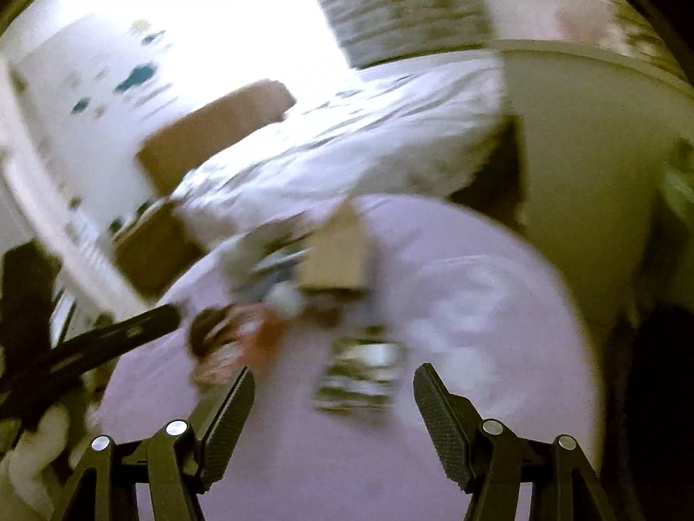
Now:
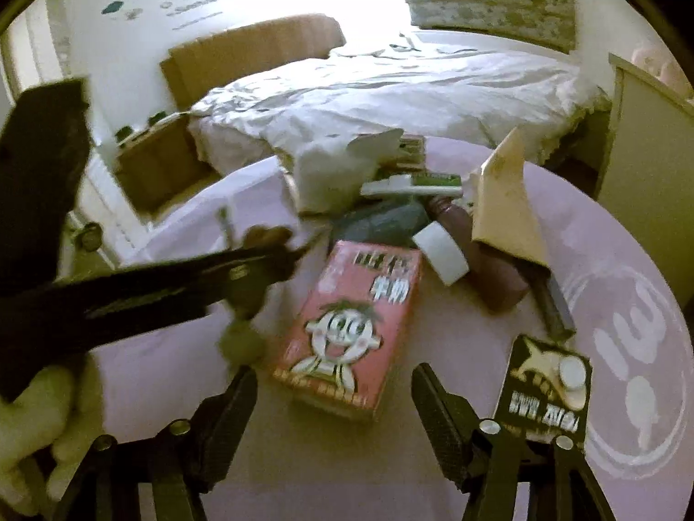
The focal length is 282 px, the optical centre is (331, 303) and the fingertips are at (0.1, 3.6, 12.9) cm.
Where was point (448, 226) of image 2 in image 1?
[294, 281]
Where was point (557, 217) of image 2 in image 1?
[403, 239]
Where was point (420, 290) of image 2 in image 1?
[279, 326]
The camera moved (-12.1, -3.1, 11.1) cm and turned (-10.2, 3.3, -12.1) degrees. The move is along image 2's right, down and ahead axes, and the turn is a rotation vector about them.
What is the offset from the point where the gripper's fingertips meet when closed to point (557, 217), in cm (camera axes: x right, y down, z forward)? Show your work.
Match in image 1: (403, 239)
Lens distortion: too large to triangulate
Estimated depth ≈ 18.2 cm
Right of the camera ≈ 20.2 cm
Down from the camera ≈ -7.7 cm
Offset = (right, down, depth) - fingertips = (20.2, -7.7, 18.2) - (0.1, 3.6, 12.9) = (20.1, -11.3, 5.3) cm
Between the fingers? no
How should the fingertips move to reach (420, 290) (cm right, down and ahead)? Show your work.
Match in image 1: (279, 326)
Lens distortion: small
Without the rotation = (279, 326) rotated by (10.2, -3.3, 12.1) degrees = (263, 263)
Disparity in x = 263 - 420 = -157 px
Pixels from centre = 263 - 331 = -68 px
Depth = (focal length × move right - pixels from centre × move ahead) / disparity = (282 × (-12.1) - (-68) × 11.1) / (-157) = (-3412.2 - (-754.8)) / (-157) = -2657.4 / (-157) = 16.9 cm
Right of the camera ≈ 5.5 cm
Down from the camera ≈ -0.8 cm
Offset = (right, down, depth) - fingertips = (5.5, -0.8, 16.9) - (0.1, 3.6, 12.9) = (5.4, -4.4, 4.0) cm
Between the fingers? no
